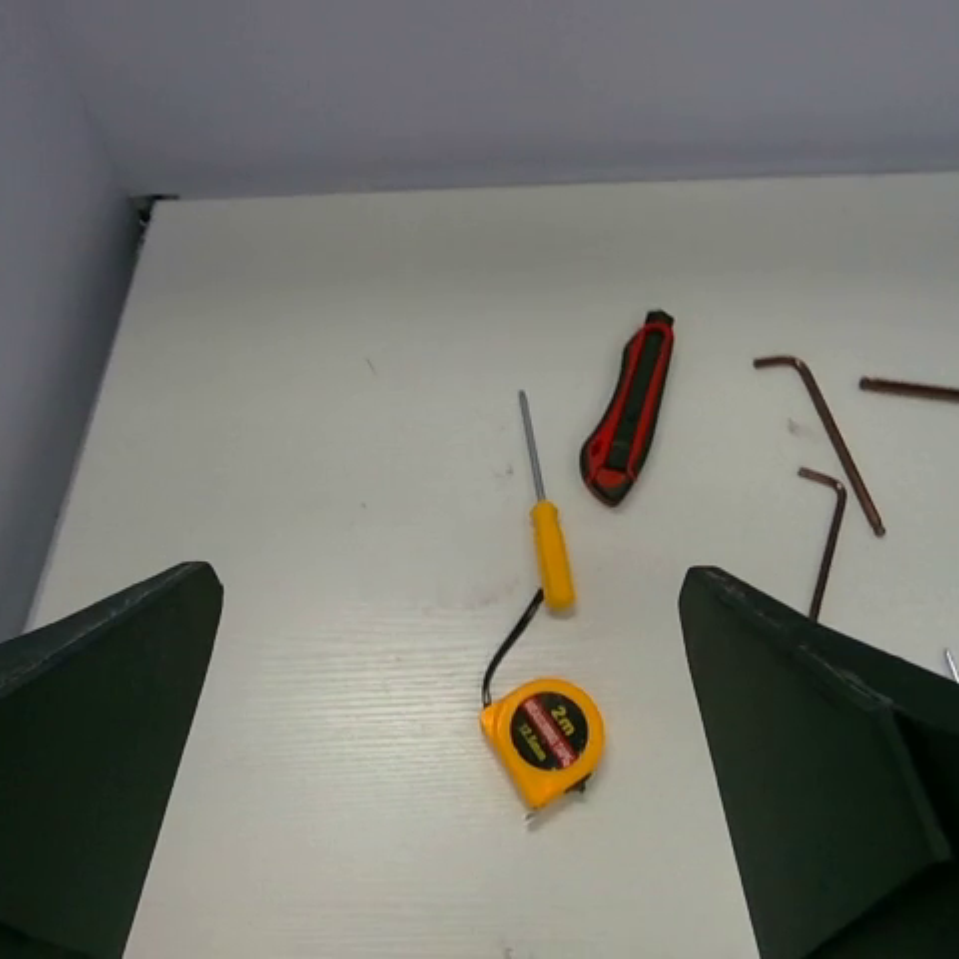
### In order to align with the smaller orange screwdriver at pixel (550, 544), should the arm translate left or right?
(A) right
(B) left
(A) right

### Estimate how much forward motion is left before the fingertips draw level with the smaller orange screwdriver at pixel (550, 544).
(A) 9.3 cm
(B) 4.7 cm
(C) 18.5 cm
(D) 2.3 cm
(C) 18.5 cm

